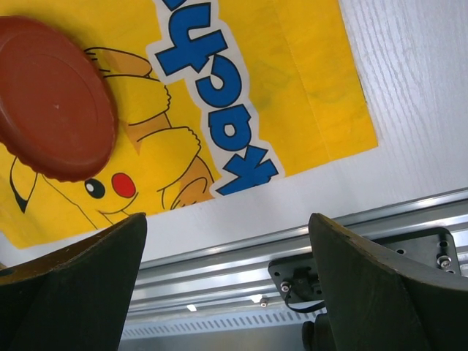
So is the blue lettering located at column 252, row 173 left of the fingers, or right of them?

right

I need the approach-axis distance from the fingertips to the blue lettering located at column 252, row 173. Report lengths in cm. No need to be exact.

12 cm

